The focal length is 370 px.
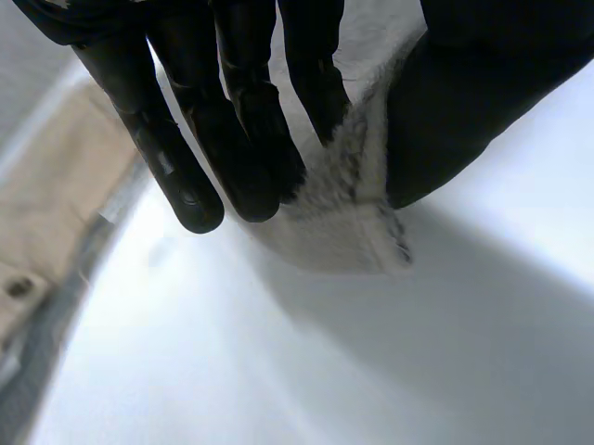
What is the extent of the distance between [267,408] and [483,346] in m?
0.114

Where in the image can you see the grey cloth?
(343, 217)

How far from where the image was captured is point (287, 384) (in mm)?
195

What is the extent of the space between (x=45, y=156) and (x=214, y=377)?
293 mm

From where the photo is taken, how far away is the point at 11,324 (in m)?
0.297

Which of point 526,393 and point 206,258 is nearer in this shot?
point 526,393

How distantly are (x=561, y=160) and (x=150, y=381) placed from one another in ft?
0.861

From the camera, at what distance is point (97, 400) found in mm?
242

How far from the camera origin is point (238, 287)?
22.9 centimetres

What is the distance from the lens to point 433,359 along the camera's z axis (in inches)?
6.44

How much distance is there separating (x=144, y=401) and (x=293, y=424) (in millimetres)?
104

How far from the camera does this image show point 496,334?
157 mm

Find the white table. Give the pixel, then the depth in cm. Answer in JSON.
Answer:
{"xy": [277, 370], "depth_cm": 20.0}

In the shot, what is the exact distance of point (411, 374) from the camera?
166 millimetres

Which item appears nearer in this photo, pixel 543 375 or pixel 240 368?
pixel 543 375

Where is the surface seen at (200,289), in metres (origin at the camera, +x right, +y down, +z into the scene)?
(-0.065, 0.043, 0.242)

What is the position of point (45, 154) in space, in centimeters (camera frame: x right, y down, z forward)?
(-25.0, -7.1, 35.8)

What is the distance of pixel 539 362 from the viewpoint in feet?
0.483

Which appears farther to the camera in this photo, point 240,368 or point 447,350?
point 240,368
